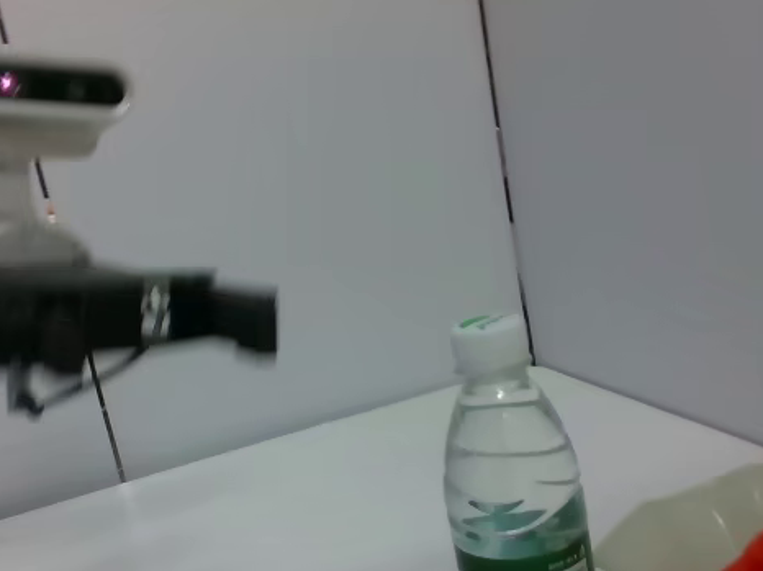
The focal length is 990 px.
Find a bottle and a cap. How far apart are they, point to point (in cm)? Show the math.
Bottle: at (516, 508), depth ≈ 41.6 cm
Cap: at (490, 344), depth ≈ 41.0 cm
Difference in the image plane ≈ 7.0 cm
Depth difference = 41.6 - 41.0 = 0.6 cm
Total distance = sqrt(difference in the image plane^2 + depth difference^2) = sqrt(7.0^2 + 0.6^2) = 7.0 cm
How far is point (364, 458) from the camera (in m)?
0.796
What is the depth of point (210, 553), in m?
0.679
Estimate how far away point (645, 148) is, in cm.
70.7
